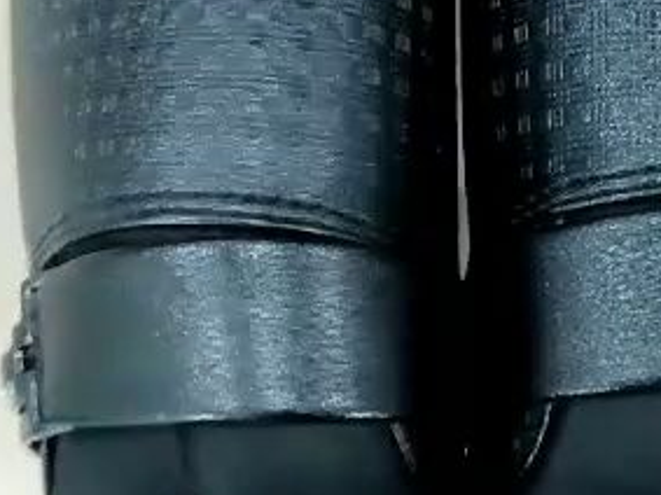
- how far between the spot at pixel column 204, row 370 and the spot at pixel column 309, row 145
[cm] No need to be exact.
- 3 centimeters.
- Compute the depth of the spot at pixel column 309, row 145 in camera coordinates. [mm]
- 98 millimeters.
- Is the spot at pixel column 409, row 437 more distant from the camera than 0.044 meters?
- Yes.
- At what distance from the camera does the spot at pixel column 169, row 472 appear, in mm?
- 96 millimeters.
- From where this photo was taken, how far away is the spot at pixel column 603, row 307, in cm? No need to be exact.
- 9 centimeters.
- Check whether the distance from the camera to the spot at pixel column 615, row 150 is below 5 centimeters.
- No.
